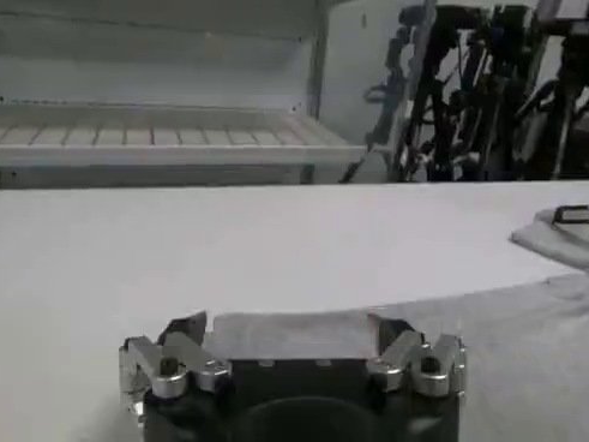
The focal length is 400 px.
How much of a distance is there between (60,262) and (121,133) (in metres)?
0.63

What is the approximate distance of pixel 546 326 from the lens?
0.30 meters

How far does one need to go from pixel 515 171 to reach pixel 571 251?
1130mm

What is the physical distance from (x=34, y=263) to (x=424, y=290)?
1.005 feet

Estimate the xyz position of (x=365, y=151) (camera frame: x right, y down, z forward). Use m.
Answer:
(0.162, -0.160, 0.939)

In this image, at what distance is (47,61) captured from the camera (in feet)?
3.13

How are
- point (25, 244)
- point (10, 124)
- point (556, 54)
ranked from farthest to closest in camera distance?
point (556, 54) → point (10, 124) → point (25, 244)

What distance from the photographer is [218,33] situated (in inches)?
42.05

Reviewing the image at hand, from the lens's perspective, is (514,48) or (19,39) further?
(514,48)

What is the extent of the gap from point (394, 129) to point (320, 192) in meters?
0.44

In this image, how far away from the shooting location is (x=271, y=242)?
1.198 feet

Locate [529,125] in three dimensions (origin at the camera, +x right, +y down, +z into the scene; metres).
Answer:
(0.821, -0.335, 1.454)

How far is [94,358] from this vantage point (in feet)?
0.71

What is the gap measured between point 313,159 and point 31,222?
644 millimetres

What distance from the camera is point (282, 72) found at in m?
1.17

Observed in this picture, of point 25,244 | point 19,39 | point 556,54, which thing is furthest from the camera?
point 556,54

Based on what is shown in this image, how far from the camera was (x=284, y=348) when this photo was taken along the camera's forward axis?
24.5 cm

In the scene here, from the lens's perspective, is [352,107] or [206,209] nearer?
[206,209]

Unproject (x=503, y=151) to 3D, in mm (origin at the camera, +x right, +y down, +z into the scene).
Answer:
(700, -233, 1391)

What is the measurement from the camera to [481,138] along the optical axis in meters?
1.23

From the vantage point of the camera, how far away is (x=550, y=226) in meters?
0.47

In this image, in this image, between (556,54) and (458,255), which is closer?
(458,255)

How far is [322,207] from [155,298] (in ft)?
0.76
